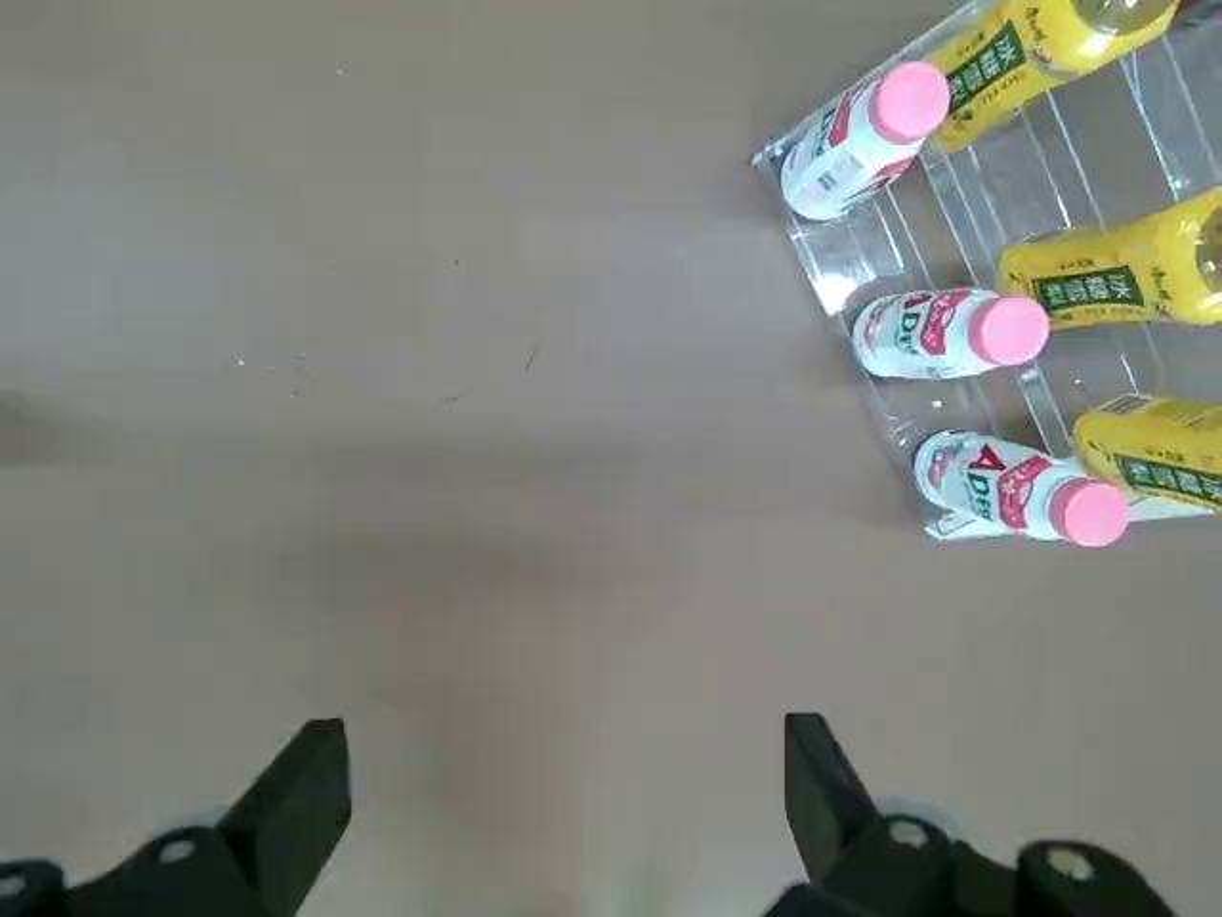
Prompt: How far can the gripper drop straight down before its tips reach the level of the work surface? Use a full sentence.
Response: The fingertips are 47.6 cm off the work surface.

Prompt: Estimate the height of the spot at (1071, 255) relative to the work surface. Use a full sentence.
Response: Measured up from the work surface, the spot at (1071, 255) is at 17.4 cm.

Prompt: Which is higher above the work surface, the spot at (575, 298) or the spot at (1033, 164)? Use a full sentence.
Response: The one that's higher is the spot at (1033, 164).

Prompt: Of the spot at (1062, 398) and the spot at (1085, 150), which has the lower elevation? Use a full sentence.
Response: Of the spot at (1062, 398) and the spot at (1085, 150), the spot at (1062, 398) is lower.

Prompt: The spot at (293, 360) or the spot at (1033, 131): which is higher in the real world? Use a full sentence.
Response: The one that's higher is the spot at (1033, 131).

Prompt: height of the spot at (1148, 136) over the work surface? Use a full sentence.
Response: The spot at (1148, 136) is 8.4 cm above the work surface.

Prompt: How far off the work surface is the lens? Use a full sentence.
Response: The lens's height over the work surface is 62.2 cm.

